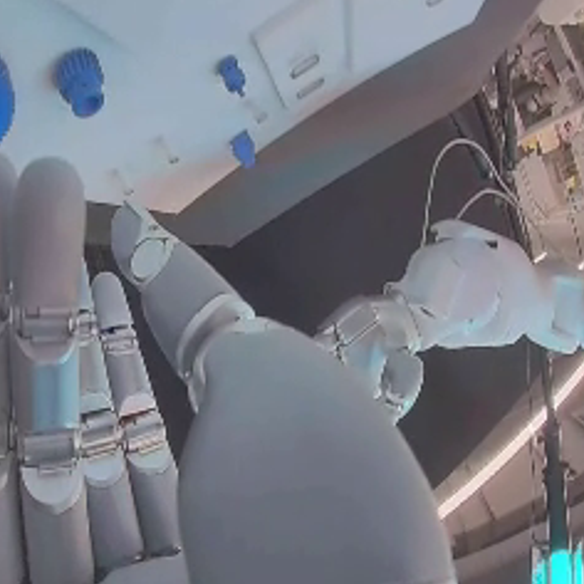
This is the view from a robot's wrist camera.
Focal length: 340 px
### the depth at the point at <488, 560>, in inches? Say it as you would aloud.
Ninety-eight inches

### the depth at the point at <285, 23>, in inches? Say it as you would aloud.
Eight inches

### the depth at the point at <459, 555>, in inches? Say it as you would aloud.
One hundred two inches

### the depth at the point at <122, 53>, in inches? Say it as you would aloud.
Six inches

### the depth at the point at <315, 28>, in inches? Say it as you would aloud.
Eight inches

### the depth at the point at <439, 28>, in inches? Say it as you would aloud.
Twelve inches

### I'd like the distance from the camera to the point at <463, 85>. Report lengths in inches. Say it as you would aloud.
Twenty-two inches

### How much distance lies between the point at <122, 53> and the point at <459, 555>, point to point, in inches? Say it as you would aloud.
One hundred forty-one inches

